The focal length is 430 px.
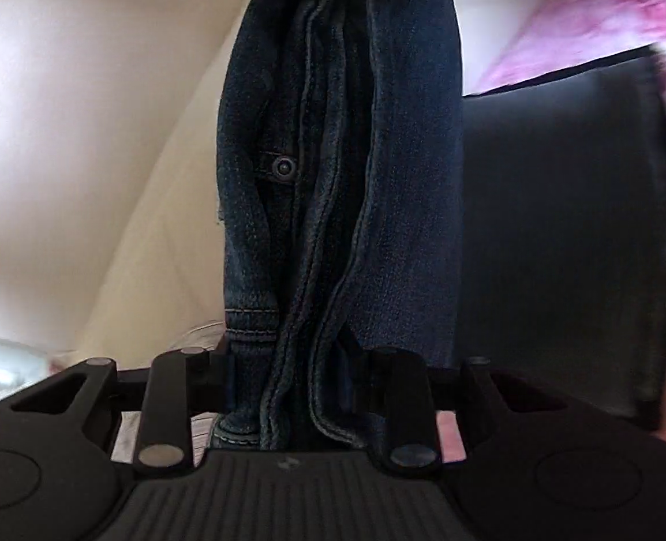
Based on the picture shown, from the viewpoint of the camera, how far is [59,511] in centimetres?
4.4

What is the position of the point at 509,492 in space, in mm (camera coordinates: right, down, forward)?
(27, 33, 55)

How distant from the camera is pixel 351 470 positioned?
0.062 meters

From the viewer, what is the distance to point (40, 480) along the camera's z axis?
0.160ft

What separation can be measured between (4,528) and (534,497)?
0.246 ft

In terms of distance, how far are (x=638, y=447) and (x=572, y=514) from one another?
0.023 m

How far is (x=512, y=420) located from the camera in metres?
0.072

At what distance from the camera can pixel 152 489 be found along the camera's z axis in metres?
0.054

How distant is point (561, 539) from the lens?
4.4 centimetres

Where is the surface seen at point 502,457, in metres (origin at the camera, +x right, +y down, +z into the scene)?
(0.028, 0.031, 0.062)

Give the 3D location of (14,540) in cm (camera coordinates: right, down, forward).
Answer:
(-4.1, 3.7, 3.7)

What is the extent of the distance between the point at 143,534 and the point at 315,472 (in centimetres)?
2.7

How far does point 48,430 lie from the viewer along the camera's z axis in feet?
0.198

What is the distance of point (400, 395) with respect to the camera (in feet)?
0.283

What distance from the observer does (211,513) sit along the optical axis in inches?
2.00

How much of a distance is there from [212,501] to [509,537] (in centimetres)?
4.1

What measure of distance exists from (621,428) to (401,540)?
4.8cm
